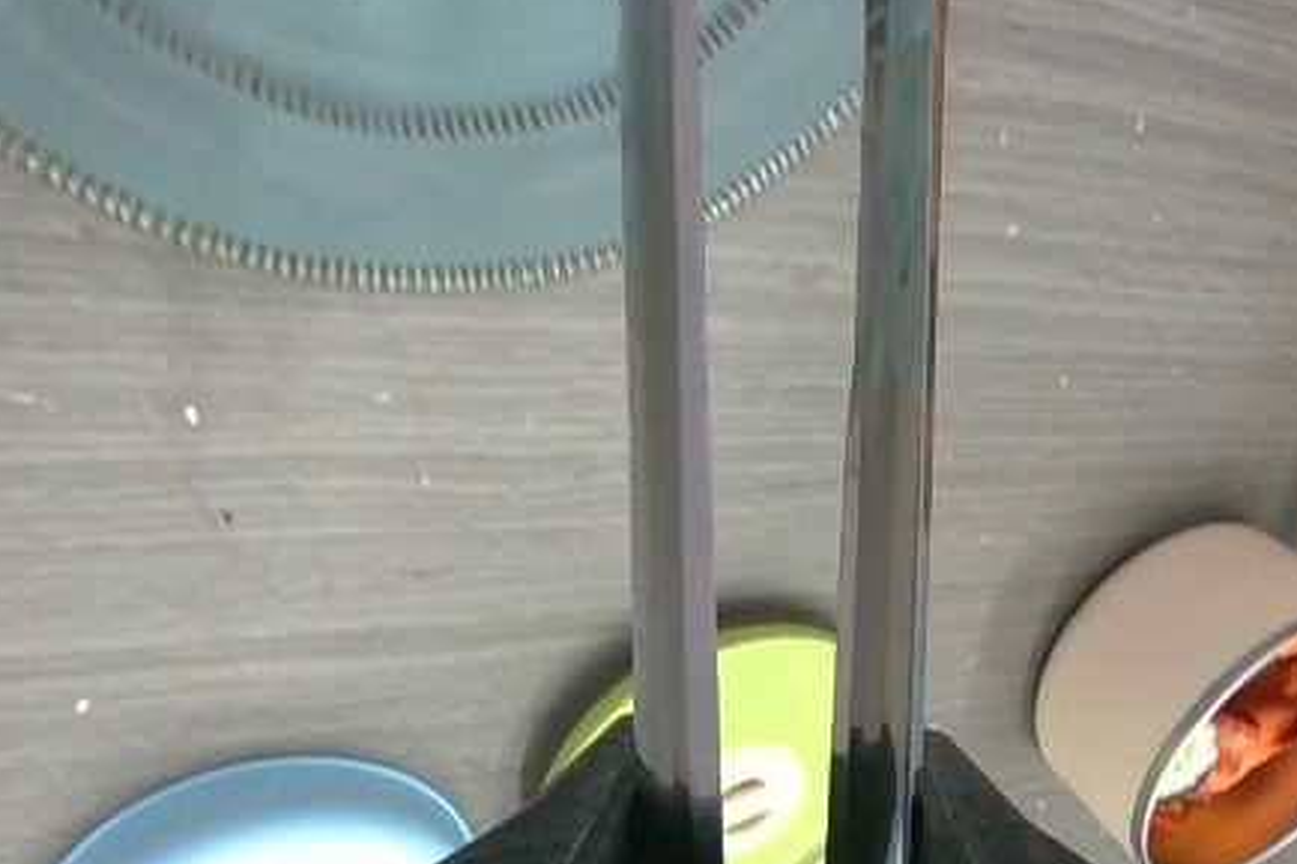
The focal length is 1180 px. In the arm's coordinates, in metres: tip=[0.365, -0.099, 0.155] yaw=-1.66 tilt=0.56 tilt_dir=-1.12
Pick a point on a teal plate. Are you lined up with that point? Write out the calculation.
Teal plate: at (315, 82)
Where the gripper would land: (471, 358)
Error right in the picture: about -0.022 m
Error up in the picture: about 0.060 m
Picture right, in the arm's axes = (cos(yaw), sin(yaw)) = (cos(-1.66), sin(-1.66)) = (-0.089, -0.996)
Picture up, in the arm's axes = (-sin(yaw), cos(yaw)) = (0.996, -0.089)
Move = error right * picture right + error up * picture up = -0.022 * (-0.089, -0.996) + 0.060 * (0.996, -0.089) = (0.062, 0.017) m
Target = tip + move = (0.365, -0.099) + (0.062, 0.017) = (0.427, -0.082) m
Length of the move = sqrt(0.062^2 + 0.017^2) = 0.064 m
Lined up (within 0.02 m)? 0.064 >= 0.02, so no
